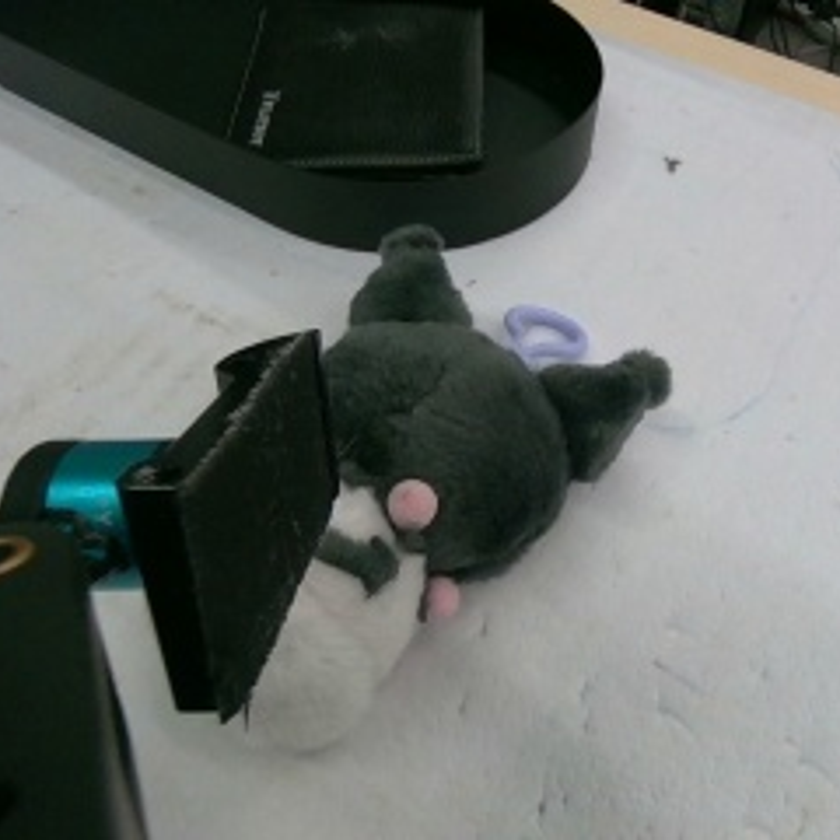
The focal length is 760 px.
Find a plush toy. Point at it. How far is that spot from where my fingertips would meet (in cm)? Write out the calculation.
Where the fingertips would meet: pixel (594, 463), depth ≈ 11.2 cm
Plush toy: pixel (470, 432), depth ≈ 16.2 cm
Ahead = object depth − fingertip depth = 16.2 − 11.2 = 5.0 cm
Right of the fingertips ≈ -2.2 cm
Down from the fingertips ≈ -0.4 cm
Total distance = √(ahead² + right² + down²) = √(5.0² + (-2.2)² + (-0.4)²) = 5.5 cm
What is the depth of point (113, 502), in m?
0.080
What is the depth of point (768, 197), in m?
0.299
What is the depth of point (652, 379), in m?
0.201
